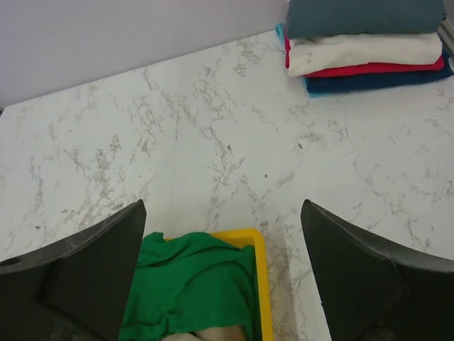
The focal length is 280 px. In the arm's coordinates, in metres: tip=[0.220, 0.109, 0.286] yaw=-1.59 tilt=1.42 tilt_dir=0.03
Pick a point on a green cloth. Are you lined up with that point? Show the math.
Green cloth: pixel (194, 282)
Spot straight below the gripper: (283, 287)
Gap right in the picture ~ -0.097 m
Gap up in the picture ~ 0.000 m
Picture right, in the arm's axes = (cos(yaw), sin(yaw)) = (cos(-1.59), sin(-1.59)) = (-0.019, -1.000)
Picture up, in the arm's axes = (-sin(yaw), cos(yaw)) = (1.000, -0.019)
Move = gap right * picture right + gap up * picture up = -0.097 * (-0.019, -1.000) + 0.000 * (1.000, -0.019) = (0.002, 0.097) m
New position = tip + move = (0.220, 0.109) + (0.002, 0.097) = (0.222, 0.206) m
Length of the move = sqrt(0.002**2 + 0.097**2) = 0.097 m
Lined up (within 0.02 m)? 0.097 >= 0.02, so no
